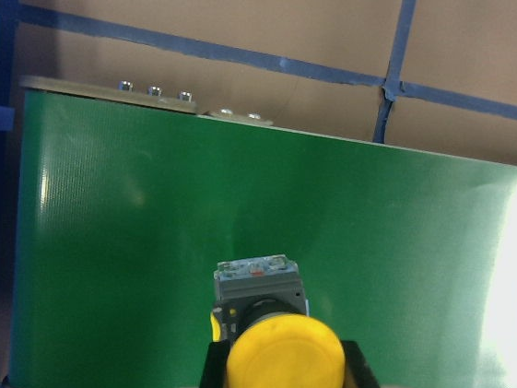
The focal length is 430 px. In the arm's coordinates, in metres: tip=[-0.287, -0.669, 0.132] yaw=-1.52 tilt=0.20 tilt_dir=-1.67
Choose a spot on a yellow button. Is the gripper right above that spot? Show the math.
Yellow button: at (286, 363)
Spot straight below the gripper: (281, 368)
Gap right in the picture ≈ -0.005 m
Gap up in the picture ≈ 0.016 m
Picture right, in the arm's axes = (cos(yaw), sin(yaw)) = (cos(-1.52), sin(-1.52)) = (0.051, -0.999)
Picture up, in the arm's axes = (-sin(yaw), cos(yaw)) = (0.999, 0.051)
Move = gap right · picture right + gap up · picture up = -0.005 · (0.051, -0.999) + 0.016 · (0.999, 0.051) = (0.016, 0.006) m
New position = tip + move = (-0.287, -0.669) + (0.016, 0.006) = (-0.271, -0.663) m
Length of the move = √(0.016² + 0.006²) = 0.017 m
Lined up (within 0.02 m)? 0.017 < 0.02, so yes
